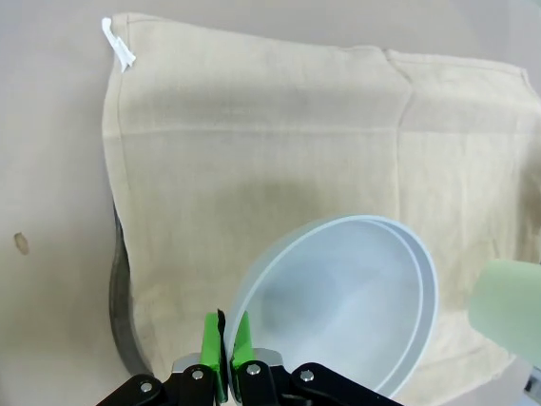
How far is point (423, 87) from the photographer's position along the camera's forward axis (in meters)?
0.238

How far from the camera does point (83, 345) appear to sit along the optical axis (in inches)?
8.52

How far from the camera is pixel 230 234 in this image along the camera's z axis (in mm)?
226

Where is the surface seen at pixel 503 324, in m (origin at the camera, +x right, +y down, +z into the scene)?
(0.167, 0.085, 0.196)

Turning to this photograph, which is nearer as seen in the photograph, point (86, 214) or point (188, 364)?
point (188, 364)

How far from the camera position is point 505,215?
0.296m

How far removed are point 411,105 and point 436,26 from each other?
0.097 metres

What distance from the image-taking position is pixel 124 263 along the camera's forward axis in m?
0.191

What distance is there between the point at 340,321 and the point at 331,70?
164 millimetres

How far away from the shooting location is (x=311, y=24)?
229 mm

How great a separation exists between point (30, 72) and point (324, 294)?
23.8 cm

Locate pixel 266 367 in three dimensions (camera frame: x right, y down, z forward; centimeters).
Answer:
(-0.1, 5.8, 11.3)

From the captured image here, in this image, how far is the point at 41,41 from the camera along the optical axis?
18.2cm

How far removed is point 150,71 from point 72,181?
8.8 cm

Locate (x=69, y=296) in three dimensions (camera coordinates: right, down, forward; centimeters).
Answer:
(-14.2, 6.6, 21.0)

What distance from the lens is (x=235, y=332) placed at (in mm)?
134

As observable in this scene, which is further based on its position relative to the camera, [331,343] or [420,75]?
[420,75]

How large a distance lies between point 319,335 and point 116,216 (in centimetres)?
14.3

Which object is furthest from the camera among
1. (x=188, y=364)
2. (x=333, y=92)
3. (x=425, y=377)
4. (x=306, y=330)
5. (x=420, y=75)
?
(x=425, y=377)

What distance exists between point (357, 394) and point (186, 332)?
153 millimetres

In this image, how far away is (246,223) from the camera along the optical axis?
228 millimetres

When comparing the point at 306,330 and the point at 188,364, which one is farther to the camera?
the point at 306,330

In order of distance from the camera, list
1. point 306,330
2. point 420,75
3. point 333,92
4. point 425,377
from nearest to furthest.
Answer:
point 306,330 → point 333,92 → point 420,75 → point 425,377
